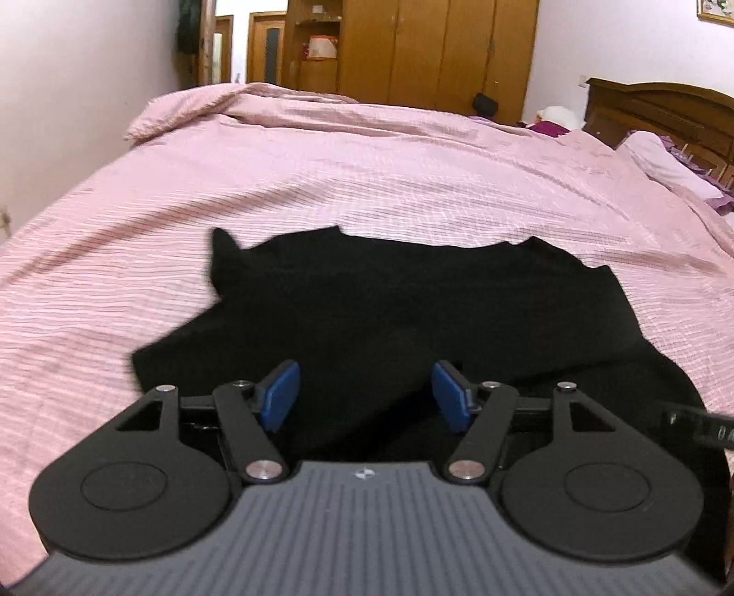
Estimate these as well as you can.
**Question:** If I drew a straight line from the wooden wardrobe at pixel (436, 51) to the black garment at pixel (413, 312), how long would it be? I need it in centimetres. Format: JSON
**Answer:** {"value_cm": 309.3}

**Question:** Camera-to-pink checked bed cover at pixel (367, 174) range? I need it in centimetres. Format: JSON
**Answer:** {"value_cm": 57.9}

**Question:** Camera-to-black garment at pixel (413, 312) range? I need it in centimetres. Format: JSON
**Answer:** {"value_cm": 28.9}

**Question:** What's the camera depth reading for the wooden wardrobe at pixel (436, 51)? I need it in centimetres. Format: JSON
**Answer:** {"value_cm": 243.9}

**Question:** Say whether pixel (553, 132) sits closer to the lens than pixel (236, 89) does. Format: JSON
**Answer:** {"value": false}

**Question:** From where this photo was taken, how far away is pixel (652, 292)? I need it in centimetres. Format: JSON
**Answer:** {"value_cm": 39.0}

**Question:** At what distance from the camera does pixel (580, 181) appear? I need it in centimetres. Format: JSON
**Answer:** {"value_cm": 84.9}

